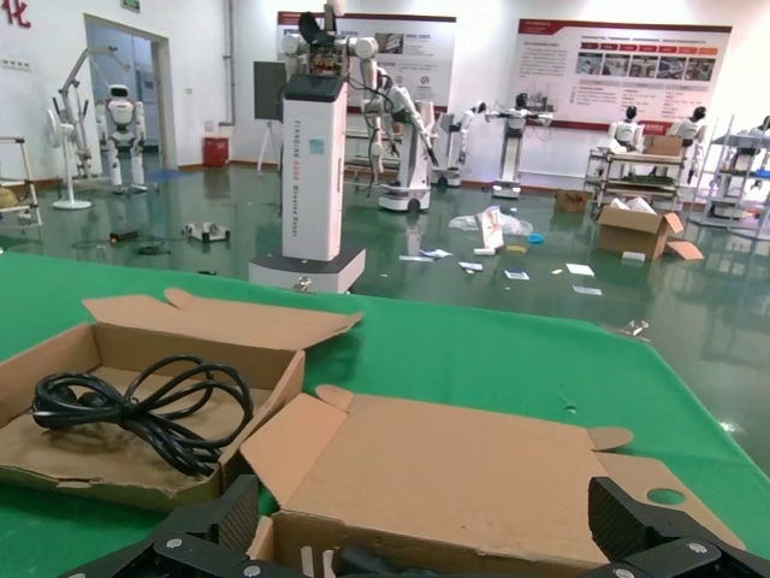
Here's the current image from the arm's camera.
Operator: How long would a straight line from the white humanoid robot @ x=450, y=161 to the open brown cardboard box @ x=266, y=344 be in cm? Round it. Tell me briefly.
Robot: Best guess: 611 centimetres.
